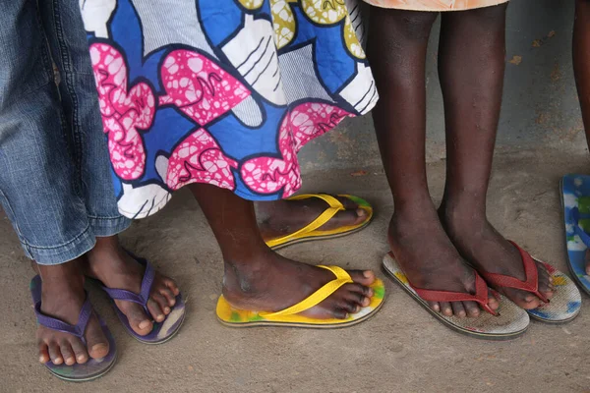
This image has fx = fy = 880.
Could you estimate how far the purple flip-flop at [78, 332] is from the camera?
about 1.2 metres

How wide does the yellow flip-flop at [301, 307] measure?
about 0.1 metres

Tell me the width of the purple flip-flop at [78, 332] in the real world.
about 0.1 metres

